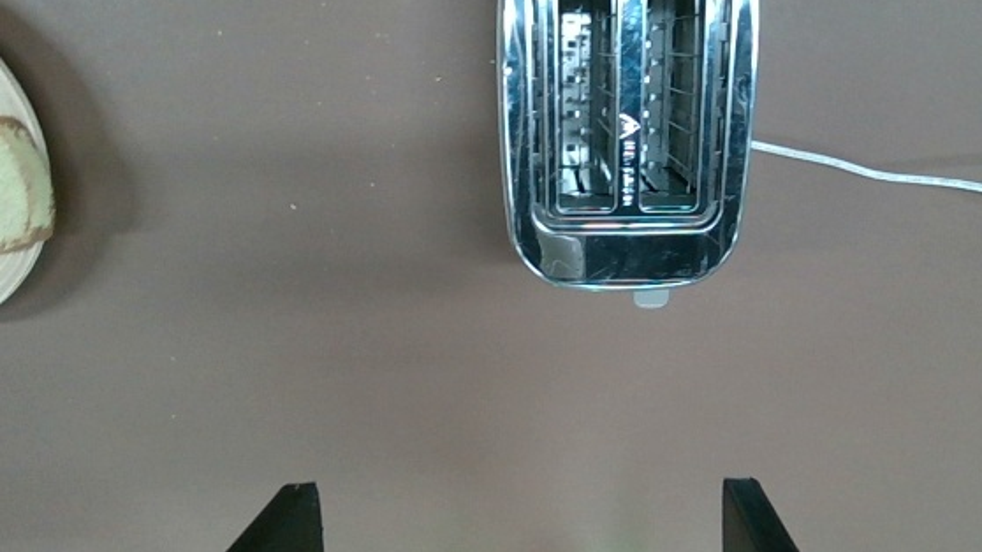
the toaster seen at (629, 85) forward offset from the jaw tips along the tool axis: 26 cm
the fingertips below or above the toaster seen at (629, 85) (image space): below
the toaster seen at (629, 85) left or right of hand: right
